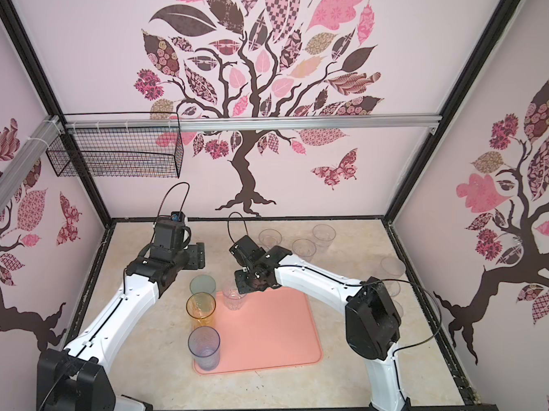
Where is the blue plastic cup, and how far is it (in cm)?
(204, 340), 80.8 cm
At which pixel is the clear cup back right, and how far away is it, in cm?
(321, 236), 112.7 cm
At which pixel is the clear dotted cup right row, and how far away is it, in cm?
(393, 266), 100.7 cm
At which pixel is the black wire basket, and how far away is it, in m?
(88, 145), 0.961 m
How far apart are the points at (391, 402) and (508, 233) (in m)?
0.518
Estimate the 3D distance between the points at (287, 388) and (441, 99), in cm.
98.1
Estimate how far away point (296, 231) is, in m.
1.193
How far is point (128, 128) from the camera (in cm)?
92.2
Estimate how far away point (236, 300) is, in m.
0.975
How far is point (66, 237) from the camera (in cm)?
99.4
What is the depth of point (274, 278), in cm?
66.6
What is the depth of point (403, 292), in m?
1.009
